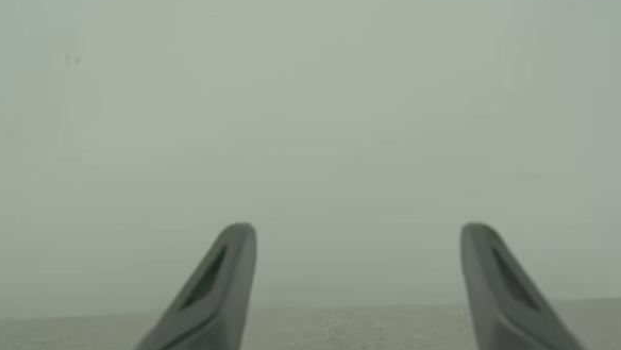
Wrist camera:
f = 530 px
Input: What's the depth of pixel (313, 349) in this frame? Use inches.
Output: 16.4 inches
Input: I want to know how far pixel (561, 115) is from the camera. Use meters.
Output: 0.583 meters
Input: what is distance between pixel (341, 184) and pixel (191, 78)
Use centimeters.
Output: 21.9 centimeters
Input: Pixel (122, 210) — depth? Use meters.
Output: 0.701 meters
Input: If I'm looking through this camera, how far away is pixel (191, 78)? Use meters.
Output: 0.640 meters
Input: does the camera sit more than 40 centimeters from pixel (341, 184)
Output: yes
